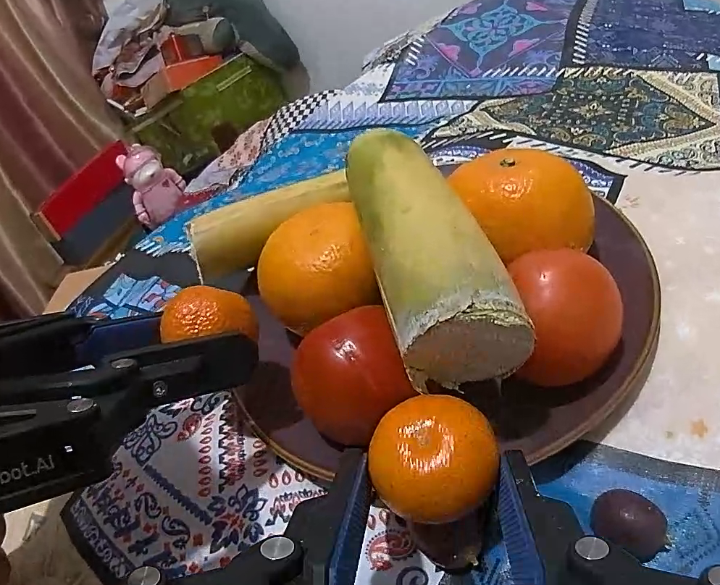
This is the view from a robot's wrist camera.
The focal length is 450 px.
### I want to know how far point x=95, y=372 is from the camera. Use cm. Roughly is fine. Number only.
10

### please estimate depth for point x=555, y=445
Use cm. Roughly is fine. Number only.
12

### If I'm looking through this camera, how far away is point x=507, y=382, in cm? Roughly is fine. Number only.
15

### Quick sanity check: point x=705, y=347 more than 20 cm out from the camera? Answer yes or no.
No.

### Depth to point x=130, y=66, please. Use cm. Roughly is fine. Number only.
143

